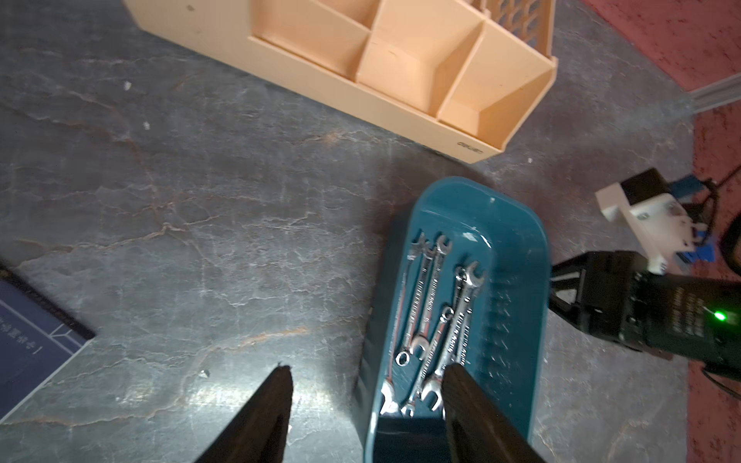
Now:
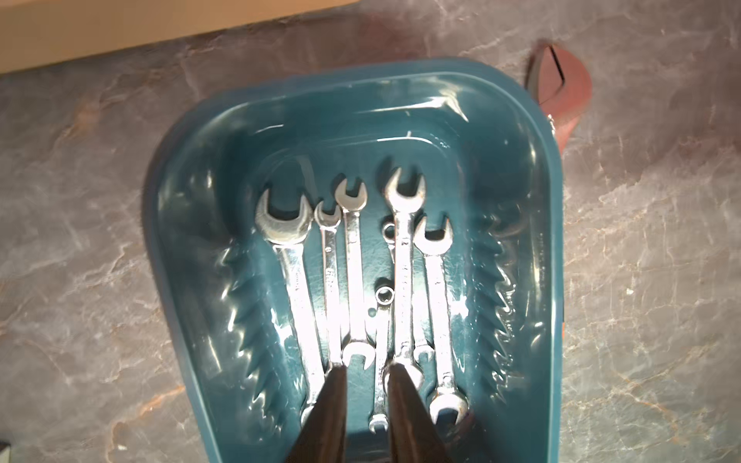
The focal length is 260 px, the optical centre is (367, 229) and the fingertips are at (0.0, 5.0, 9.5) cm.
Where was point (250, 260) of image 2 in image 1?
[401, 258]
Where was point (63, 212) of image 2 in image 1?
[286, 175]
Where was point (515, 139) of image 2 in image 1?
[535, 250]
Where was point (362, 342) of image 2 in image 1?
[424, 338]
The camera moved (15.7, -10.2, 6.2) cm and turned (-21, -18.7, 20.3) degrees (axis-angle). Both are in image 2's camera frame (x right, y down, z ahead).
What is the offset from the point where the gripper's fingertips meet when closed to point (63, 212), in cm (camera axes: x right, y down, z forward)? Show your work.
Same point in image 1: (286, 175)
Lens distortion: small
Without the rotation = (286, 175) rotated by (21, 18.7, -20.3) degrees = (335, 91)
Shift in x = 335 - 63 = 272 px
Pixels from centre = 335 - 367 = -32 px
Depth = (focal length * move right - pixels from centre * move ahead) / shift = (260 * 15.7 - (-32) * 6.2) / 272 = (4082 - (-198.4)) / 272 = 4280.4 / 272 = 15.7 cm
Right of the camera = (x - centre x) * depth / focal length = (63 - 367) * 15.7 / 260 = -18.4 cm
Down from the camera = (y - centre y) * depth / focal length = (212 - 229) * 15.7 / 260 = -1.0 cm
From the fingertips = (right, down, depth) - fingertips = (-18.4, -1.0, 15.7) - (0.0, 5.0, 9.5) = (-18.4, -6.0, 6.2) cm
If I closed now, would that point be between the fingertips? no
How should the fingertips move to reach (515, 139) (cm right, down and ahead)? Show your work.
Same point in image 1: (535, 250)
Lens distortion: small
Without the rotation = (535, 250) rotated by (21, 18.7, -20.3) degrees = (698, 31)
Shift in x = 698 - 515 = 183 px
Pixels from centre = 698 - 367 = 331 px
Depth = (focal length * move right - pixels from centre * move ahead) / shift = (260 * 15.7 - 331 * 6.2) / 183 = (4082 - 2052.2) / 183 = 2029.8 / 183 = 11.1 cm
Right of the camera: about 6.3 cm
Down from the camera: about -3.6 cm
From the fingertips = (right, down, depth) - fingertips = (6.3, -3.6, 11.1) - (0.0, 5.0, 9.5) = (6.3, -8.6, 1.6) cm
If I closed now, would that point be between the fingertips? no
